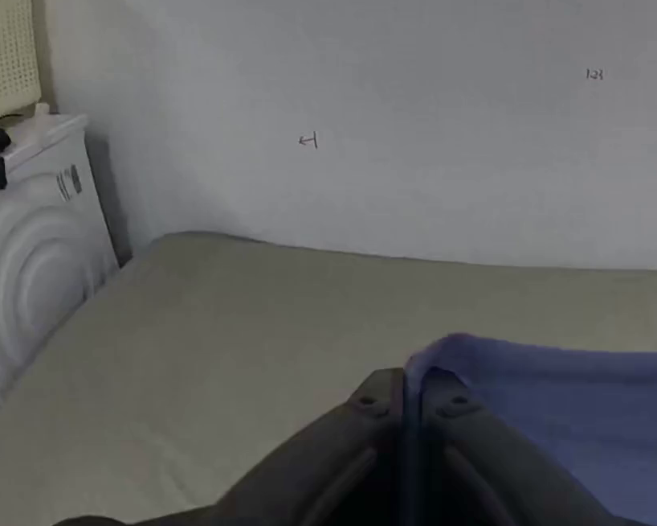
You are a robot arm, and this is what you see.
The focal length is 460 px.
Seen from the camera, the spot at (503, 26) lies at a depth of 787 mm.
From the camera, the spot at (217, 100) is more distant than the spot at (504, 82) by 206 mm.
Ranking the spot at (113, 458) and the spot at (95, 10) by depth, the farther comes out as the spot at (95, 10).
Seen from the camera, the spot at (309, 326) lies at a depth of 906 mm.
The camera sees the spot at (516, 305) at a depth of 902 mm.
